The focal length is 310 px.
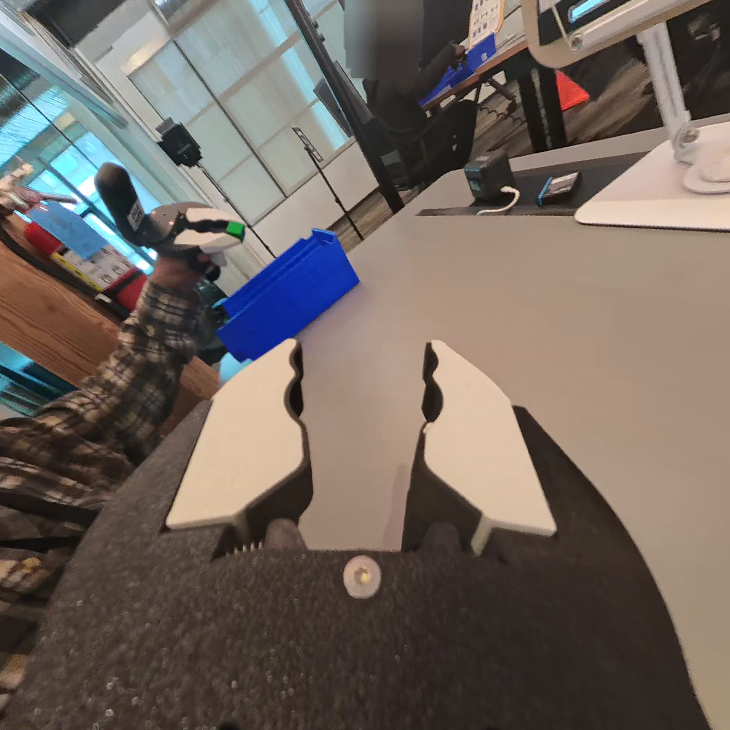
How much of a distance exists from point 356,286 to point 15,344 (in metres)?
0.733

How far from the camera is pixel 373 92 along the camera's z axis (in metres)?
2.000

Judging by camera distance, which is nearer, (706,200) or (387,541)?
(387,541)

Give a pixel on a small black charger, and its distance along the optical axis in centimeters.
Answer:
(489,180), 49.6 centimeters

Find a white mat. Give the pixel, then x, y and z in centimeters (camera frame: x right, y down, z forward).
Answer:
(651, 205), at (28.3, -15.7, 30.2)

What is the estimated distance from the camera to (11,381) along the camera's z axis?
9.529 ft

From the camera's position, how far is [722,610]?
127 millimetres

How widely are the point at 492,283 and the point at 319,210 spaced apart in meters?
5.160

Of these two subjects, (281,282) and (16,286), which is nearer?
(281,282)

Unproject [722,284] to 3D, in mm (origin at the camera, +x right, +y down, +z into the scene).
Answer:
(253, -57, 217)

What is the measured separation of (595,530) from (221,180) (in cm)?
546.3

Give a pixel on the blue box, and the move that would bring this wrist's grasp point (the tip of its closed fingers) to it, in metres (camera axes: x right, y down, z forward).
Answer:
[290, 302], offset (-0.137, -0.107, 0.423)

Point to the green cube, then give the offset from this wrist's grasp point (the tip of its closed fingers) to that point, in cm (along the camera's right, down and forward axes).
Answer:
(235, 229), offset (-18.8, -18.9, 30.4)

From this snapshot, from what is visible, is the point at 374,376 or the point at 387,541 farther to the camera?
the point at 374,376

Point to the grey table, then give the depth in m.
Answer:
(553, 335), 0.268 m

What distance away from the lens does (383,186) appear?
4.243ft

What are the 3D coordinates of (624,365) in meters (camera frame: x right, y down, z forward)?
(0.184, 0.001, 0.217)

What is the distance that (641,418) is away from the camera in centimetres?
19.0

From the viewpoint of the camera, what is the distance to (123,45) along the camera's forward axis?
11.366ft

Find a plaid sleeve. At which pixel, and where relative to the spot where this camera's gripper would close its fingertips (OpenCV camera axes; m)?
(118, 394), offset (-0.389, 0.056, 0.341)

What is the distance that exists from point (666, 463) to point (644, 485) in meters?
0.018

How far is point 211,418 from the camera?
0.276 ft

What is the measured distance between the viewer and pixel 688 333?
8.18 inches
